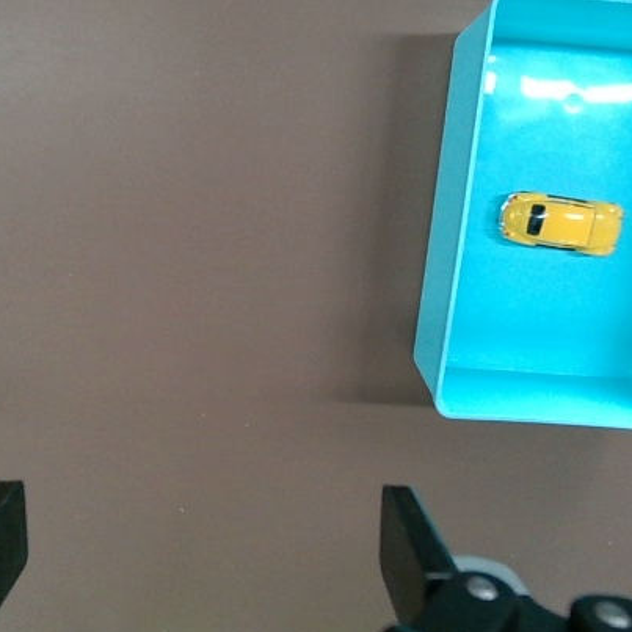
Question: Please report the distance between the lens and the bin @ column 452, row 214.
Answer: roughly 472mm

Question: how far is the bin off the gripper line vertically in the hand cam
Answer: up: 74mm

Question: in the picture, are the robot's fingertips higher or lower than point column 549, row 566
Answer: higher

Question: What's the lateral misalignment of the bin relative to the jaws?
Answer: right: 172mm

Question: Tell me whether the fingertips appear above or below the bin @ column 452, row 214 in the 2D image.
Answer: below

